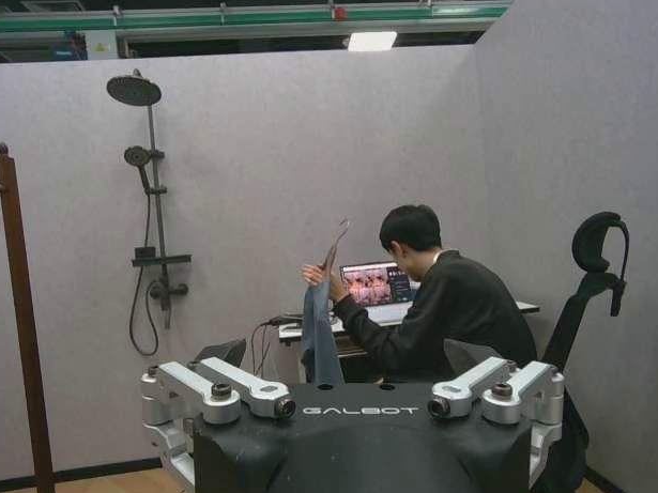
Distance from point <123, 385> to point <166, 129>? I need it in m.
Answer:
~1.35 meters
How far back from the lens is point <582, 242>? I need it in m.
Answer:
Maybe 1.05 meters.
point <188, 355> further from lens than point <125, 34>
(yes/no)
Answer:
no
